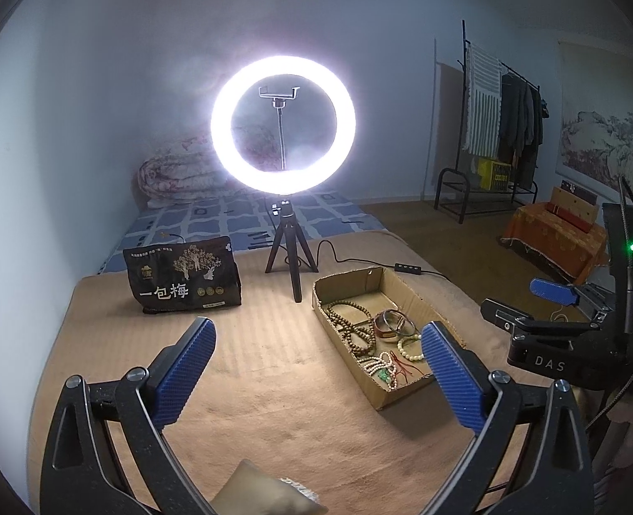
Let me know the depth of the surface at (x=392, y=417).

11.8 inches.

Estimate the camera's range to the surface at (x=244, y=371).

14.5 inches.

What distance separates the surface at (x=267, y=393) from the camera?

13.2 inches.

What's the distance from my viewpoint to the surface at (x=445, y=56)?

60.1 inches.

